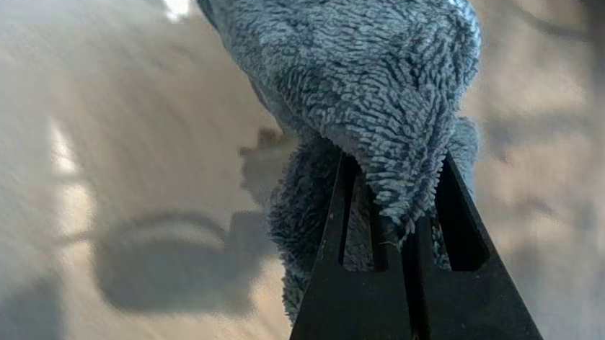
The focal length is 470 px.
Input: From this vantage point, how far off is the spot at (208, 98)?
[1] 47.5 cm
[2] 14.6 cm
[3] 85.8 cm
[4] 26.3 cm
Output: [4]
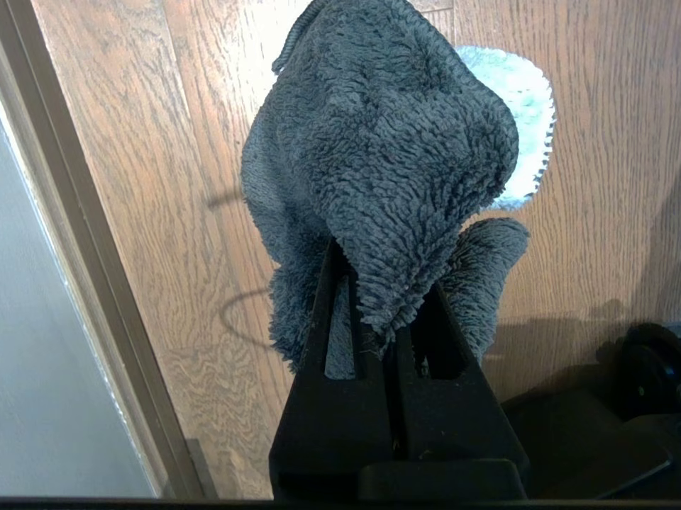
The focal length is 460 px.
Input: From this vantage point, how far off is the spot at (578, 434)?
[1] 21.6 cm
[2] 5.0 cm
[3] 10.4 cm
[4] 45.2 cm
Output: [4]
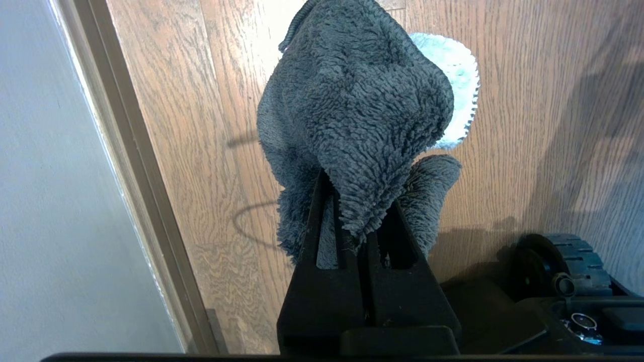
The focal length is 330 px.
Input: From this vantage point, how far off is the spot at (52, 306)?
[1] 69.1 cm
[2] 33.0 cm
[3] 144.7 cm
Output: [2]
